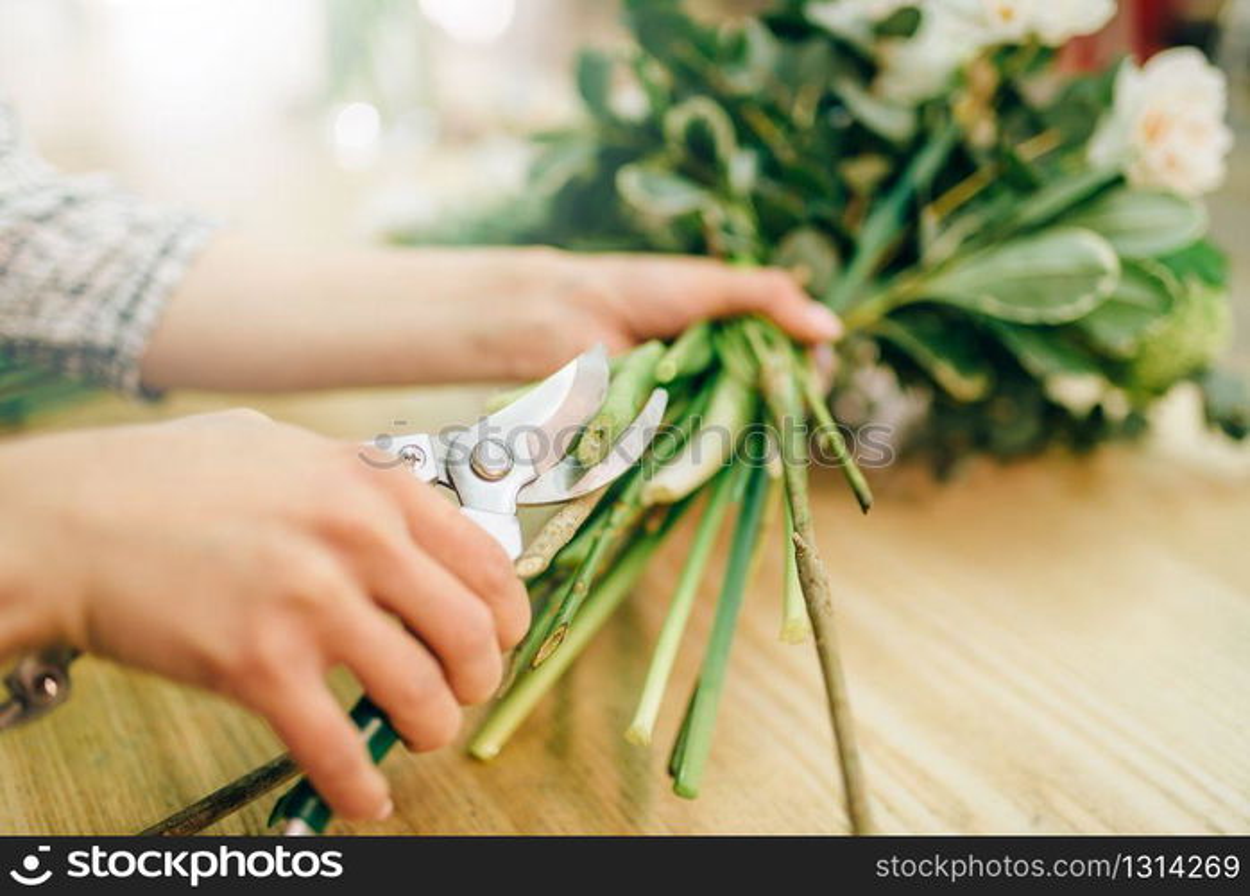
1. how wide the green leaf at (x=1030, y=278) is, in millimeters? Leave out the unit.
37
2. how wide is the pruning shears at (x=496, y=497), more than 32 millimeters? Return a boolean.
true
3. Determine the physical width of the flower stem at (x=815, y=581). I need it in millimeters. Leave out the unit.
8
